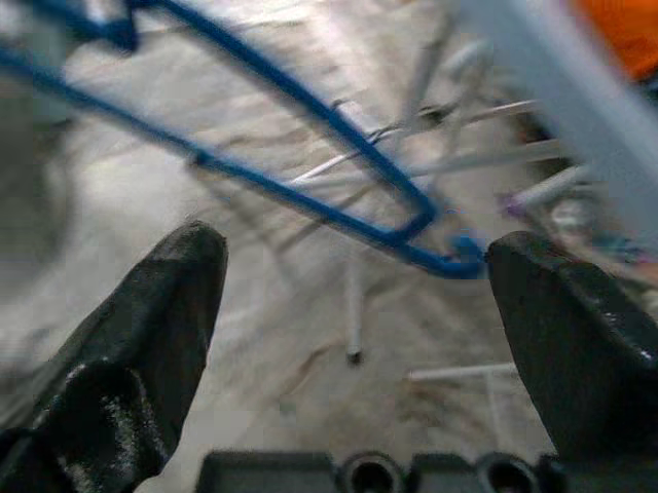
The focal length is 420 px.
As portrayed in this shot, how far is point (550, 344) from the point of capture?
0.247ft

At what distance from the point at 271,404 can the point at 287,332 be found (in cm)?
15.0

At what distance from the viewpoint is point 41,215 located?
79.8 cm

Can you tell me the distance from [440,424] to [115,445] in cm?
107.9

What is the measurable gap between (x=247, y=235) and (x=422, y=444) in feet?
2.054

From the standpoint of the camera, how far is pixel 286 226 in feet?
3.350

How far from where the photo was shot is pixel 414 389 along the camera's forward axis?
3.331 feet

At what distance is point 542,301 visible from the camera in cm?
7.8

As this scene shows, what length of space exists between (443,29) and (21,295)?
843 millimetres

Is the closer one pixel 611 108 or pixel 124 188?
pixel 611 108

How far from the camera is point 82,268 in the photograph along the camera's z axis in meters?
0.798

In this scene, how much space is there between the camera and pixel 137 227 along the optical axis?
852 mm

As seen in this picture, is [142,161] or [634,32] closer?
[634,32]

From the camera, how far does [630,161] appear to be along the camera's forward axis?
0.345 meters

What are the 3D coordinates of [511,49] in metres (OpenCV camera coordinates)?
(0.157, -0.165, 0.353)

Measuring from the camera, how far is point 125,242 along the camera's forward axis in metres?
0.835

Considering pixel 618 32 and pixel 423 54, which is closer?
pixel 618 32

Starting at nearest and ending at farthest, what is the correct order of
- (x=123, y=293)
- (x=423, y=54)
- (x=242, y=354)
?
(x=123, y=293) → (x=423, y=54) → (x=242, y=354)

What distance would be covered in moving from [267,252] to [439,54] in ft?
1.786

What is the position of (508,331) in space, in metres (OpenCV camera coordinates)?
(0.042, 0.020, 0.095)

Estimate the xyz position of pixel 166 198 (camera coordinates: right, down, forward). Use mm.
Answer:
(-343, -96, 897)

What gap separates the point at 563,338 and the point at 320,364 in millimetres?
881

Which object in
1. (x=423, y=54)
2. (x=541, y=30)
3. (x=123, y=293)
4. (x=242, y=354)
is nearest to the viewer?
(x=123, y=293)
